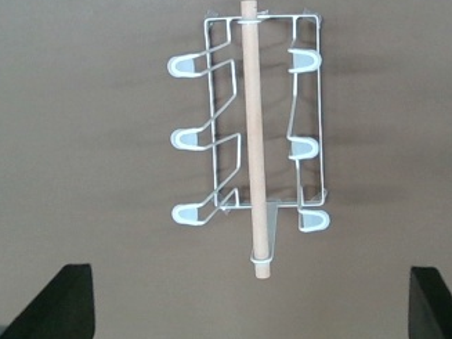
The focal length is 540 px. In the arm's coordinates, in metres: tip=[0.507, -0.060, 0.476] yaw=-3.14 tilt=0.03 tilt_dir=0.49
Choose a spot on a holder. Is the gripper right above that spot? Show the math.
Holder: pixel (304, 148)
Spot straight below the gripper: (289, 106)
Error right in the image ≈ 0.018 m
Error up in the image ≈ -0.018 m
Image right, in the arm's axes = (cos(yaw), sin(yaw)) = (cos(-3.14), sin(-3.14)) = (-1.000, -0.002)
Image up, in the arm's axes = (-sin(yaw), cos(yaw)) = (0.002, -1.000)
Move = error right × image right + error up × image up = 0.018 × (-1.000, -0.002) + (-0.018) × (0.002, -1.000) = (-0.018, 0.018) m
New position = tip + move = (0.507, -0.060) + (-0.018, 0.018) = (0.489, -0.042) m
Distance to move = √((-0.018)² + 0.018²) = 0.025 m
Lined up (within 0.02 m)? 0.025 ≥ 0.02, so no
